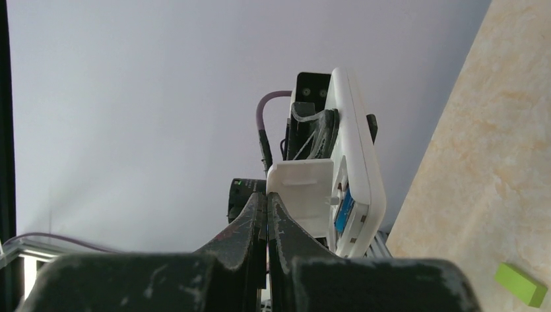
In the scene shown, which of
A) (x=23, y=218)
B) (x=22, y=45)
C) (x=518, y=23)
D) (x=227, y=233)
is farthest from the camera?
(x=23, y=218)

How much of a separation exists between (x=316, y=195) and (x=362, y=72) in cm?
52.0

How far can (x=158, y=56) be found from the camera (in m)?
0.61

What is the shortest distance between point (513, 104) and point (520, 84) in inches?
1.12

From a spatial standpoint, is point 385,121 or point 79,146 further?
point 79,146

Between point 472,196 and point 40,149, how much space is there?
3.016 ft

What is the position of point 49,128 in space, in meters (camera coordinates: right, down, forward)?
(-0.536, -0.066, 0.669)

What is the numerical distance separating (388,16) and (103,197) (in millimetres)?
788

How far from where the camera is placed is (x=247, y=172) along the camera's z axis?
68.6 centimetres

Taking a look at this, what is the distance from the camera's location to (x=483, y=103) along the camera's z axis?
46.6cm

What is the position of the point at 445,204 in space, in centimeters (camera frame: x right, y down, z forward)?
(29.9, 8.6, 49.8)

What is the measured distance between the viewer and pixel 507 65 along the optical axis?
437 mm

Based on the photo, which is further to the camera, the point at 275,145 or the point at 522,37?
the point at 275,145

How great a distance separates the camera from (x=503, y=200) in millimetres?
386

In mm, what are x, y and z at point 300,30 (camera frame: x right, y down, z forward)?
(51, -255, 581)

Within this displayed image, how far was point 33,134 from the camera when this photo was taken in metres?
0.68

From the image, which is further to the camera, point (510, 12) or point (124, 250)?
point (124, 250)

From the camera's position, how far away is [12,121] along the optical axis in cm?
66.7

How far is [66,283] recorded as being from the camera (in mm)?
31

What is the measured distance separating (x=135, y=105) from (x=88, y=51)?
14.6 cm

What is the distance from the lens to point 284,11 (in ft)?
1.87

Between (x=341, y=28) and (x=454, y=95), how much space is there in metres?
0.26

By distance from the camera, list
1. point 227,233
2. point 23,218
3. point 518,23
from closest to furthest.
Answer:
point 227,233, point 518,23, point 23,218
